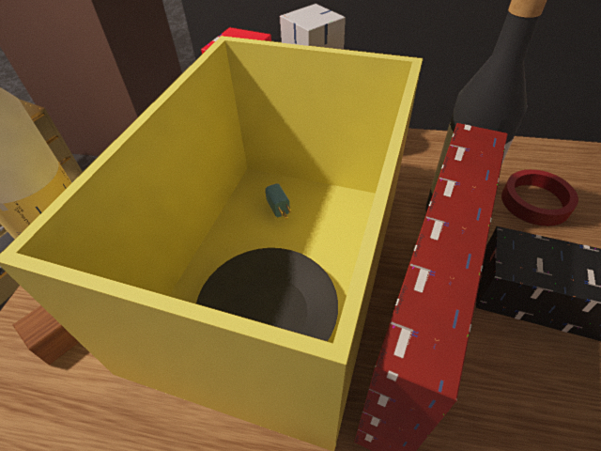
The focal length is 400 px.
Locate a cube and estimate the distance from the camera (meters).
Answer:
(44,335), 0.436 meters

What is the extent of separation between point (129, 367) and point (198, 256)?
0.18 m

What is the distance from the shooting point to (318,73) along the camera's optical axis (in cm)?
50.6

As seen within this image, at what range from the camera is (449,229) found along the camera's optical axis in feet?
1.05

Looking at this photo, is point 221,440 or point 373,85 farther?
point 373,85

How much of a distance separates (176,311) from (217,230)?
0.34m

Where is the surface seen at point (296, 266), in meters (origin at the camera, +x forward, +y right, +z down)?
(0.521, -0.006, 0.054)

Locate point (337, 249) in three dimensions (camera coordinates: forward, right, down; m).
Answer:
(0.554, 0.052, 0.034)

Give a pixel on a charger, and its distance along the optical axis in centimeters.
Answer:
[278,200], 57.6 centimeters

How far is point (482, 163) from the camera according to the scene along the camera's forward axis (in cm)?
37.4

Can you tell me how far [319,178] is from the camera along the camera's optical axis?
64.0 cm

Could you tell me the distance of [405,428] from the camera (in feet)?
1.01

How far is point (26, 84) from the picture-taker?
189.5 centimetres

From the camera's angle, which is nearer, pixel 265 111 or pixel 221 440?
pixel 221 440

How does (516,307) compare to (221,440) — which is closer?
(221,440)

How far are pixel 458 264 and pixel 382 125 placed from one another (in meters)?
0.28

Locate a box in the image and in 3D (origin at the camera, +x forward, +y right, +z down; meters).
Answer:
(436, 300), at (0.279, 0.096, 0.053)

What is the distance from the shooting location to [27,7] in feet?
5.26

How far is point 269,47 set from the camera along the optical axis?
50.0cm

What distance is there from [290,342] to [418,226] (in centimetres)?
39.4
